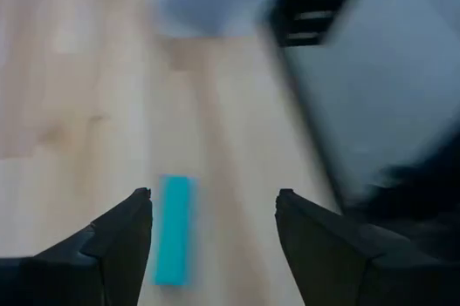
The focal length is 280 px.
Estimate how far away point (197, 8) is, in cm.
27.9
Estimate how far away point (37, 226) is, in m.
0.212
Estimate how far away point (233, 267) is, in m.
0.211
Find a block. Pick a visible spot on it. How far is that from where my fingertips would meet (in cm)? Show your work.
Where the fingertips would meet: pixel (215, 201), depth ≈ 11.0 cm
Block: pixel (173, 227), depth ≈ 20.7 cm
Ahead = object depth - fingertip depth = 20.7 - 11.0 = 9.7 cm
Right of the fingertips ≈ -2.2 cm
Down from the fingertips ≈ 3.7 cm
Distance = √(ahead² + right² + down²) = √(9.7² + (-2.2)² + 3.7²) = 10.6 cm
